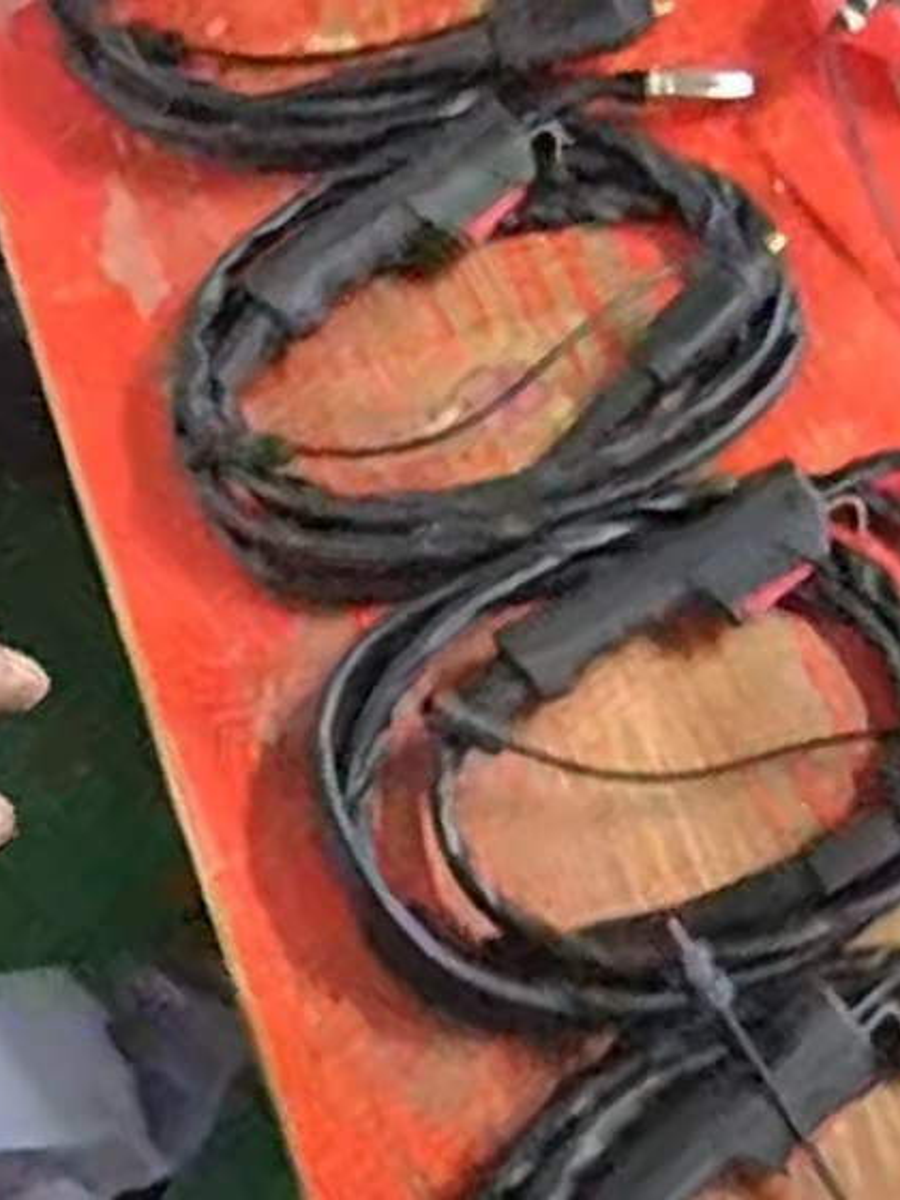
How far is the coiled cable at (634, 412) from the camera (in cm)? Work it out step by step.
Endpoints: (193, 494), (761, 210)
Real span ≈ 30.2 cm
Span in the image = √((761 - 193)² + (494 - 210)²) = 635 px
Focal length ≈ 1600 px
Depth = focal length × real span / span in the image = 1600 × 30.2 / 635 = 76.1 cm
